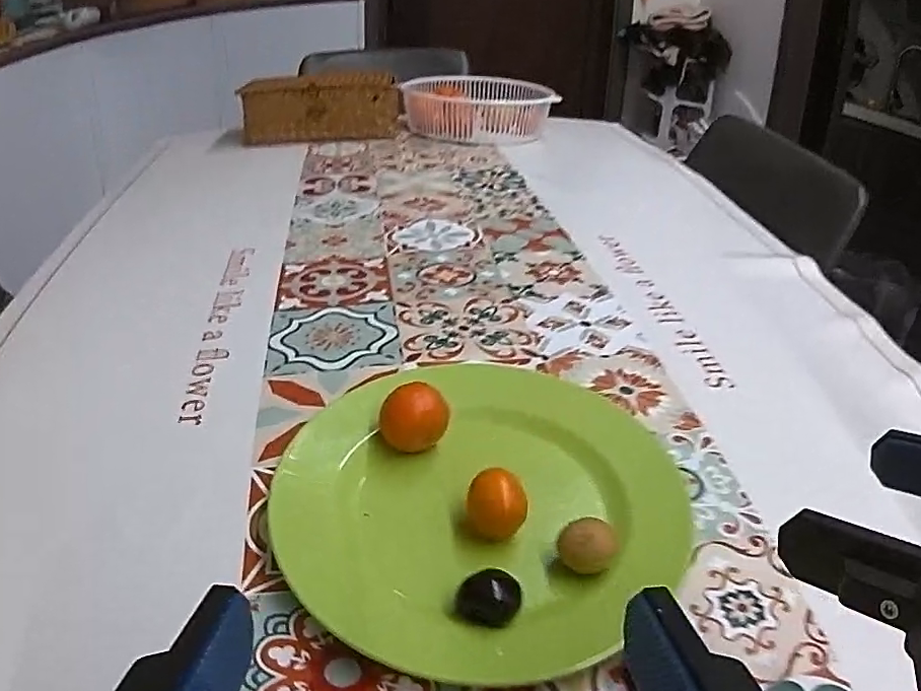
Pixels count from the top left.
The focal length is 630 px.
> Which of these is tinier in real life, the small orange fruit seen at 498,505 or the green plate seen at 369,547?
The small orange fruit.
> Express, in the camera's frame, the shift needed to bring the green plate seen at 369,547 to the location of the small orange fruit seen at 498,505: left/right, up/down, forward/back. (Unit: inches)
Right: 2.5 inches, up: 0.9 inches, back: 0.2 inches.
